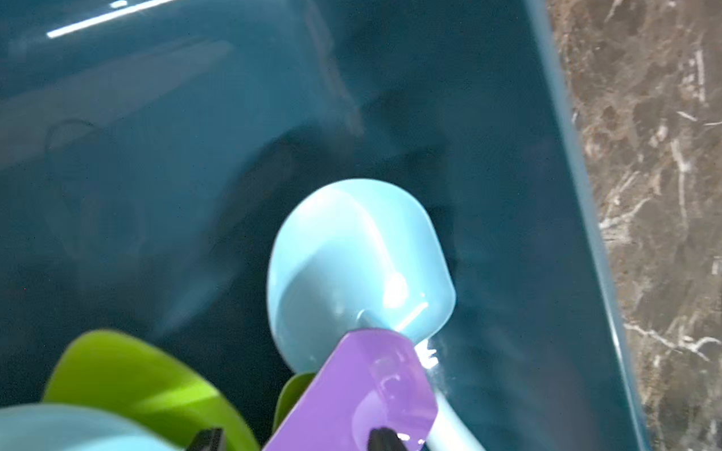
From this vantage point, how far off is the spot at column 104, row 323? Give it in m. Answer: About 0.105m
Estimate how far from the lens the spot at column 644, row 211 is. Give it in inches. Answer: About 12.2in
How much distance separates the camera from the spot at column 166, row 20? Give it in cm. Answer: About 11.0cm
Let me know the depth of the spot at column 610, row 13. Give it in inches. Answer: About 10.6in
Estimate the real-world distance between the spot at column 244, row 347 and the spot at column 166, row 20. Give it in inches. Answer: About 4.1in
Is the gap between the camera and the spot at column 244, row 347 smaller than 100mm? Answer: Nope
